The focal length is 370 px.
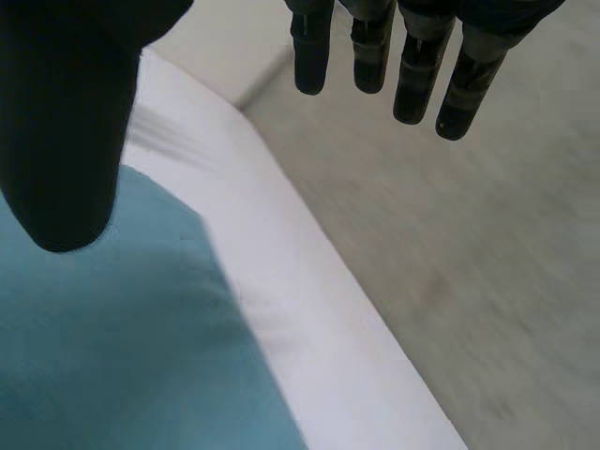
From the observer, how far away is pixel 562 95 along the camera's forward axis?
0.542 metres

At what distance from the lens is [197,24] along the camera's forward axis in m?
0.680

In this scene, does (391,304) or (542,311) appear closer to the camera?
(542,311)

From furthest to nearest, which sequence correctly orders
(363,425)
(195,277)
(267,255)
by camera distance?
1. (267,255)
2. (363,425)
3. (195,277)

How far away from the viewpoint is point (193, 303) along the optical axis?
0.283m

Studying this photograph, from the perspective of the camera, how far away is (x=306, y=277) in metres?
0.511

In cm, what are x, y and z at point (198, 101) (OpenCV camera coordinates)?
(-17.9, -21.9, 67.0)

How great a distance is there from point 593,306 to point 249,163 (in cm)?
54.9

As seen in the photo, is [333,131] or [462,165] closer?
[462,165]

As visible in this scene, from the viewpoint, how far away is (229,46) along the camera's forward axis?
2.442 feet

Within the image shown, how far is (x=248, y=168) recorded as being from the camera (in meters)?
0.638

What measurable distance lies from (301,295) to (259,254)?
0.247ft

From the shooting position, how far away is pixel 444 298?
577mm

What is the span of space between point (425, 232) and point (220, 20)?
0.542m

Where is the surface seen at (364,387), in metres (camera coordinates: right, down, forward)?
(0.079, 0.194, 0.430)

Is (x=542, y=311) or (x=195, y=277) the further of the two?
(x=542, y=311)

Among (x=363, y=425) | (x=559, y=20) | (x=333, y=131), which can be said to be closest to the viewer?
(x=363, y=425)

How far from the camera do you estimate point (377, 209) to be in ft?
2.173

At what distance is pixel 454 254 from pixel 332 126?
344 millimetres

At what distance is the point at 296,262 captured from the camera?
52.3cm

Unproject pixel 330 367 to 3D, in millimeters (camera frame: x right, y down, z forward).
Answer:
(37, 159, 403)

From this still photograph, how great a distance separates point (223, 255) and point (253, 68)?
57.0 centimetres

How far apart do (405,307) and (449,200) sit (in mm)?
190
